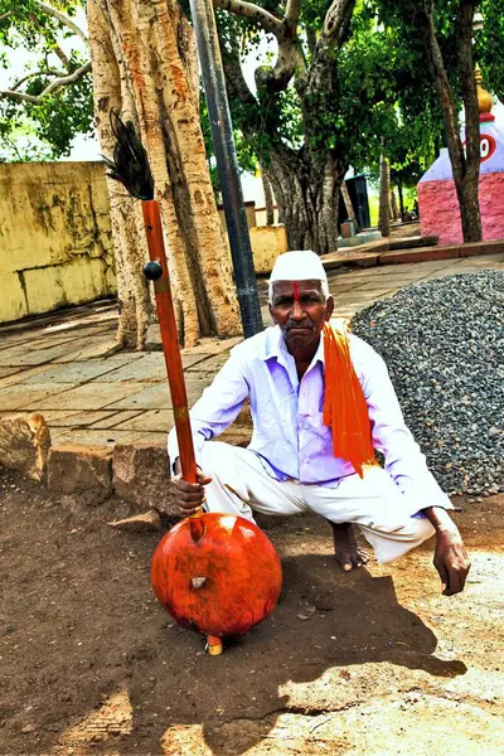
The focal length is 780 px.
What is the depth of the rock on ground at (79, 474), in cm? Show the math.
Edges: (46, 474), (112, 474)
Real size ≈ 32.8 cm
Size in the image = 112 − 46 = 66 px
Depth = focal length × real size / size in the image = 780 × 32.8 / 66 = 387.6 cm
